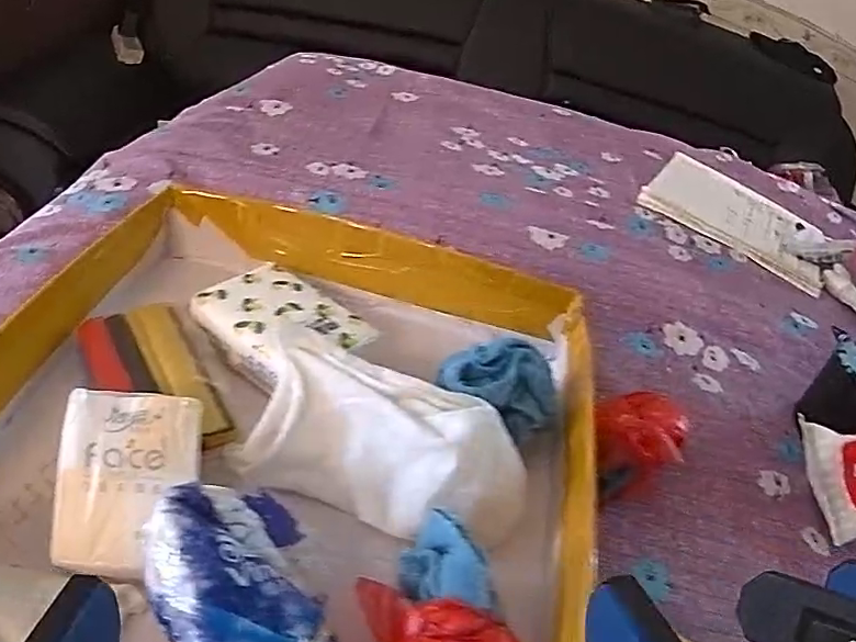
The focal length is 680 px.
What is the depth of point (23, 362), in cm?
26.3
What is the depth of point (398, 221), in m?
0.421
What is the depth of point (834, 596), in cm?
12.8
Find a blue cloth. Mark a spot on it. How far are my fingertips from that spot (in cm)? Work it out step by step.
Where the fingertips would meet: at (352, 573), depth ~ 13.1 cm
Blue cloth: at (506, 370), depth ~ 27.5 cm
Ahead = object depth - fingertip depth = 27.5 - 13.1 = 14.4 cm
Right of the fingertips ~ 6.3 cm
Down from the fingertips ~ -4.6 cm
Distance = sqrt(ahead**2 + right**2 + down**2) = sqrt(14.4**2 + 6.3**2 + (-4.6)**2) = 16.4 cm
